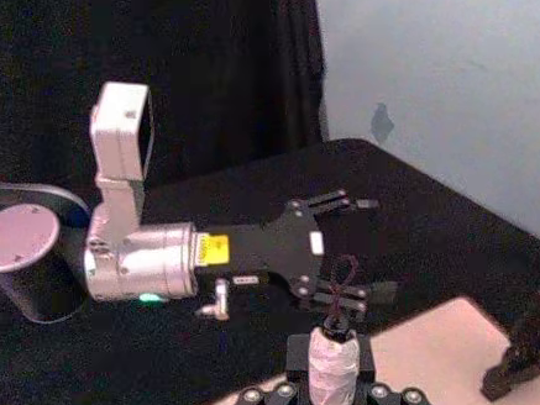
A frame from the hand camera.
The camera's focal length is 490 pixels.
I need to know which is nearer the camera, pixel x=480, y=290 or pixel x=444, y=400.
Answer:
pixel x=444, y=400
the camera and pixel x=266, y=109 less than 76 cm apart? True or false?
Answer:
False
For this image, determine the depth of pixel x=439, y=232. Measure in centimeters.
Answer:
58.8
